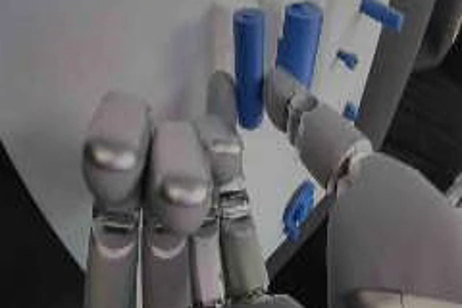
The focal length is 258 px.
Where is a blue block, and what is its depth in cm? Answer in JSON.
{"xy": [299, 41], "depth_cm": 14.6}
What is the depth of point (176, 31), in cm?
11.6
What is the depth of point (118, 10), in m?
0.090
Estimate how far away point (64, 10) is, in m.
0.074
